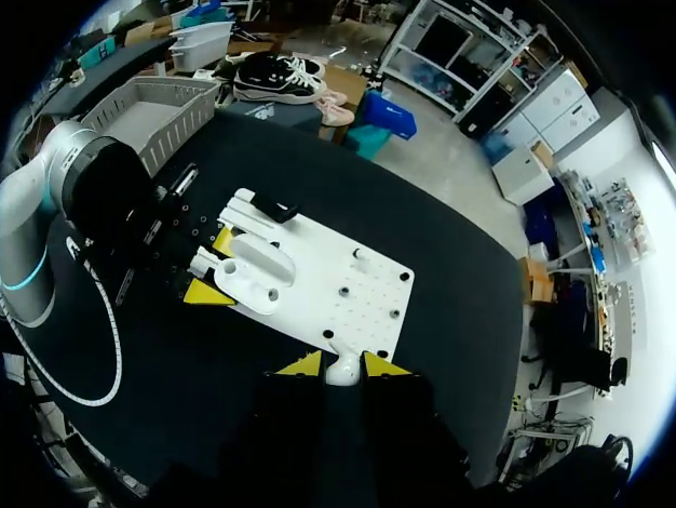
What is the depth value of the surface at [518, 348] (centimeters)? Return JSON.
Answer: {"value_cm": 38}
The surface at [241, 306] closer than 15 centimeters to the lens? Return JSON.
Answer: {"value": false}
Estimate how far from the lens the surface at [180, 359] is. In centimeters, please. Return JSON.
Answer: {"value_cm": 21}
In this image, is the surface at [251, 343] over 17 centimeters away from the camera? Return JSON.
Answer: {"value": true}
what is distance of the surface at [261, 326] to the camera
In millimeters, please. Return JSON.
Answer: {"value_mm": 261}
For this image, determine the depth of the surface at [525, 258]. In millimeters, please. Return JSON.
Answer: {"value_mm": 1501}
